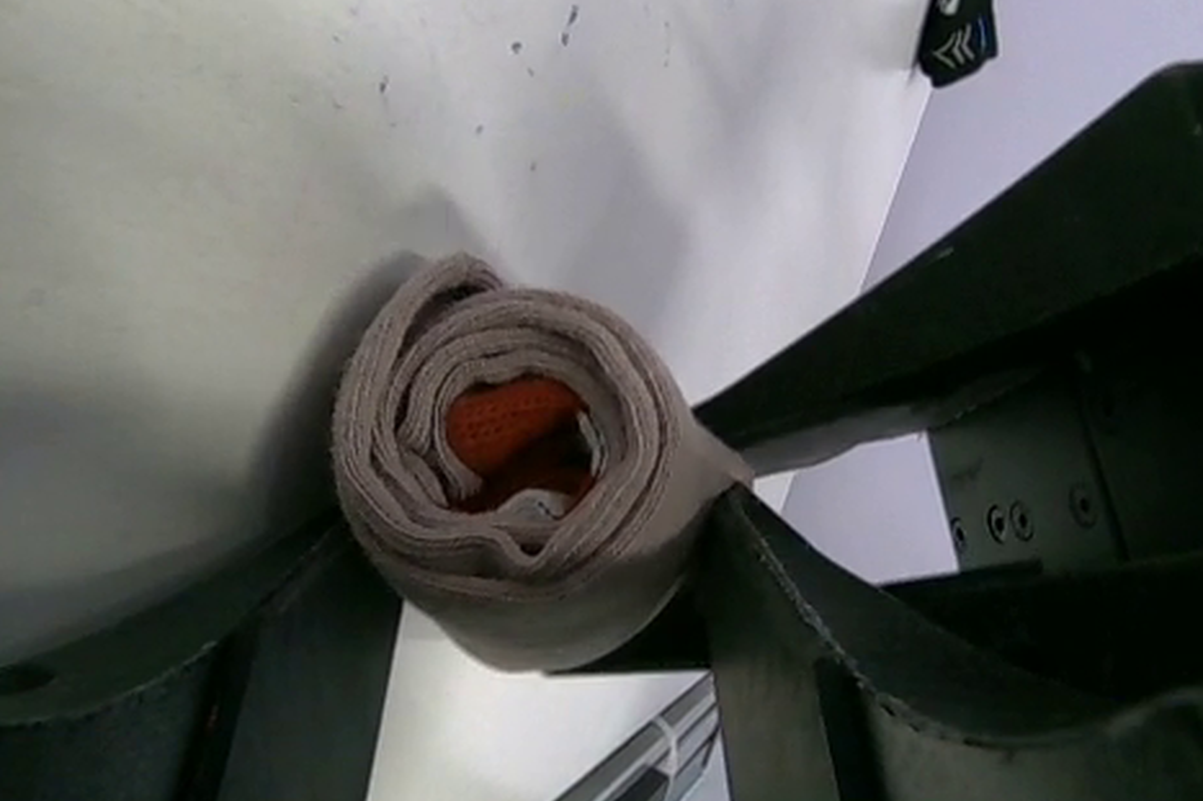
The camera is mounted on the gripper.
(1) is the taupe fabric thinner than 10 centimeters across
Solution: yep
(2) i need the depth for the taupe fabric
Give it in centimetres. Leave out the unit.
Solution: 12.0
